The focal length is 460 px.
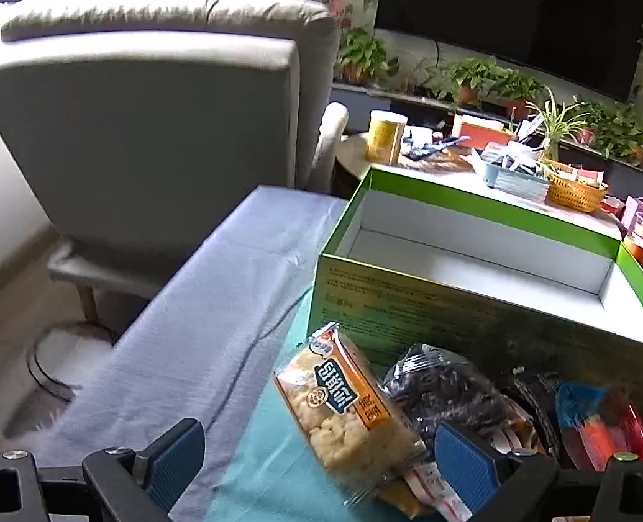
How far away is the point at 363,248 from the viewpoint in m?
0.44

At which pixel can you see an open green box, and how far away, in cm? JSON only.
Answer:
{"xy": [497, 313], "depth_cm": 26.0}

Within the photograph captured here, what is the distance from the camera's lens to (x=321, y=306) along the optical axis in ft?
0.95

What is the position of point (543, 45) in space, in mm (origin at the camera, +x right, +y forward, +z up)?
(1272, 2277, 1291)

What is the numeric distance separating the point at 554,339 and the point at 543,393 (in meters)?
0.05

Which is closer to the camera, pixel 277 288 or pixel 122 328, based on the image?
pixel 277 288

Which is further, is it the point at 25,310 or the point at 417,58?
the point at 417,58

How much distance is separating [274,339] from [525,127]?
133.4 centimetres

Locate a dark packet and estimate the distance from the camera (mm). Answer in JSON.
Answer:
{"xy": [447, 393], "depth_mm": 229}

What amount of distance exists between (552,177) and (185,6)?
2.998ft

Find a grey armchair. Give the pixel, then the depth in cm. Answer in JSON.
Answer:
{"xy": [168, 120], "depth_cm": 64.2}

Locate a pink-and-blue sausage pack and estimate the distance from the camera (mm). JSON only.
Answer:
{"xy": [602, 424], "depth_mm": 202}

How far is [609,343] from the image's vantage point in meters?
0.25

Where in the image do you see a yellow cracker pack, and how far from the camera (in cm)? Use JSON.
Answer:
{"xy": [342, 412], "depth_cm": 20.3}

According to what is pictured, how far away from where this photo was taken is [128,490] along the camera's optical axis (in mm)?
77

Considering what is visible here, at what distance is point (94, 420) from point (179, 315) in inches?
4.28

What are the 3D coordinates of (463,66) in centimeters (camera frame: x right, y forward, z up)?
(77.4, 234.2, 109.6)

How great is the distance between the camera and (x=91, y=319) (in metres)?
1.05

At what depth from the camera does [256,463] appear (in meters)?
0.21

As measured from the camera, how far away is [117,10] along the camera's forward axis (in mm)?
596

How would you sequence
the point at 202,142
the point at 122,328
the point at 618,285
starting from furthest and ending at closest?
the point at 122,328, the point at 202,142, the point at 618,285

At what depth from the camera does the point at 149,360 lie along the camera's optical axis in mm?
269
